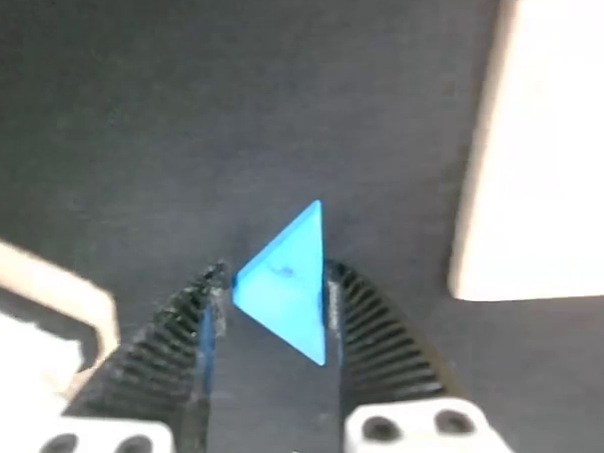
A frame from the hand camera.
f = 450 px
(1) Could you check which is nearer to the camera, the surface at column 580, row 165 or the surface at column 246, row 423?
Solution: The surface at column 580, row 165
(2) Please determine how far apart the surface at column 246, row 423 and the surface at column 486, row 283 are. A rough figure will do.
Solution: 105 mm
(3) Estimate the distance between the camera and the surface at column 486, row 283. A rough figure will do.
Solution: 144 mm
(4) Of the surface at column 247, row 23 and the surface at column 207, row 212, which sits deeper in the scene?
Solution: The surface at column 207, row 212
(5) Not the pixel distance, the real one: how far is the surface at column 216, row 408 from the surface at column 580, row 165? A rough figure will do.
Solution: 151 mm
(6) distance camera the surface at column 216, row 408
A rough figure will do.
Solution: 175 mm
